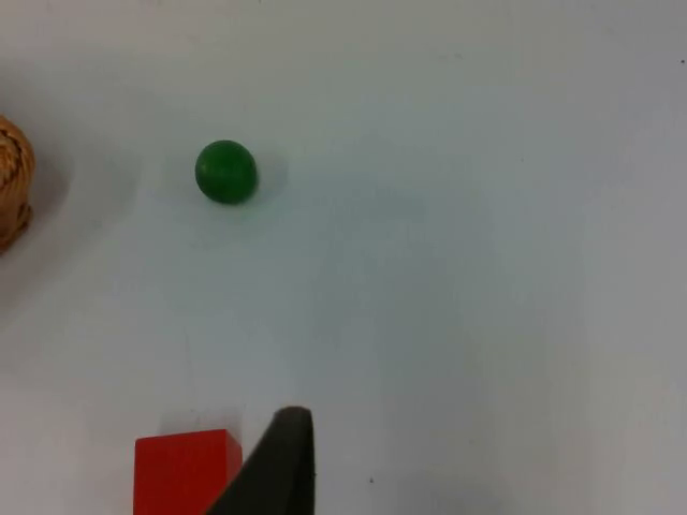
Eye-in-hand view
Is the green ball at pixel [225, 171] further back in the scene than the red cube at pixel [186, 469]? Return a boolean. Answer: true
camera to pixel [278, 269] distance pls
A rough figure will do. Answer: 0.45 m
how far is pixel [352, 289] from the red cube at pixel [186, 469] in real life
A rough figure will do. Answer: 0.16 m
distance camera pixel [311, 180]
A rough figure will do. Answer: 0.49 m
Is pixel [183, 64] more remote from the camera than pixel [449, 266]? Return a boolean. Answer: true
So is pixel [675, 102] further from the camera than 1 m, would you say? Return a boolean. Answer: false
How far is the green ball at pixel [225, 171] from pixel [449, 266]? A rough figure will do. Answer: 0.17 m
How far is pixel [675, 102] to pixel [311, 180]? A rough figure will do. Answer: 0.29 m
